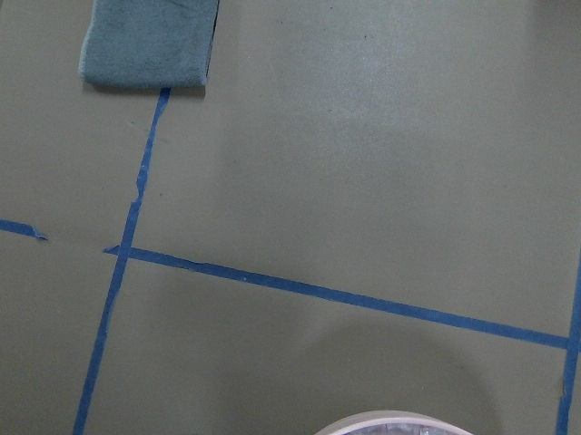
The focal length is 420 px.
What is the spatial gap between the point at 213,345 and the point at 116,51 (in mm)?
285

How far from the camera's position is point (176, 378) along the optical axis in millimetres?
368

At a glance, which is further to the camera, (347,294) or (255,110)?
(255,110)

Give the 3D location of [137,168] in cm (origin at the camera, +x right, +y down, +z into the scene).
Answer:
(-14.4, -4.5, 39.3)

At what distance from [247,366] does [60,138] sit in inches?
10.88

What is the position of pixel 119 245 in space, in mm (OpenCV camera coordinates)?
(-158, 27, 385)

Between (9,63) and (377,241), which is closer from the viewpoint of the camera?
(377,241)

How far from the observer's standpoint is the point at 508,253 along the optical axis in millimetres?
371

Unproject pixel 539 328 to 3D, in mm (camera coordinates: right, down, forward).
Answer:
(214, 97, 362)

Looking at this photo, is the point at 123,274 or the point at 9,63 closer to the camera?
the point at 123,274

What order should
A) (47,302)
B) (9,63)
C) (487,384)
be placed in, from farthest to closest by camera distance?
1. (9,63)
2. (47,302)
3. (487,384)

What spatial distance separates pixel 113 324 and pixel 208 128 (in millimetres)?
199

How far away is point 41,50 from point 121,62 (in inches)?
3.69

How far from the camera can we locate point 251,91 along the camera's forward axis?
0.40 metres

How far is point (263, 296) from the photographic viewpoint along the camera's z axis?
14.72 inches

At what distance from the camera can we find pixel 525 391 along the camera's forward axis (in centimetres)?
35.6

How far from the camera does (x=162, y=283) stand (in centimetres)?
37.9

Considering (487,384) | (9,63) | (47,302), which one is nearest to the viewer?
(487,384)

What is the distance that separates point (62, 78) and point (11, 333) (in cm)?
24.4

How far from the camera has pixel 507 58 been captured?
0.39 metres

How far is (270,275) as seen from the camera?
0.38 m

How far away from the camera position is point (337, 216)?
380 mm

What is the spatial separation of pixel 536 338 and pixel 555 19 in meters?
0.30
